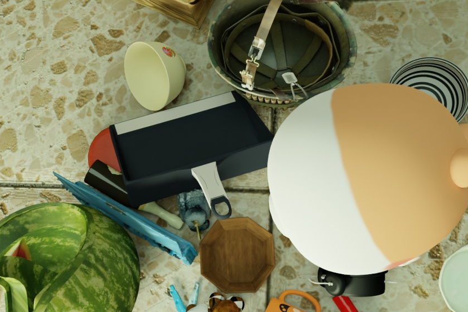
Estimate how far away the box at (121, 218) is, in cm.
82.4
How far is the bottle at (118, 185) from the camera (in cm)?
87.6
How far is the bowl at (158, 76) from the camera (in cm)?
88.8
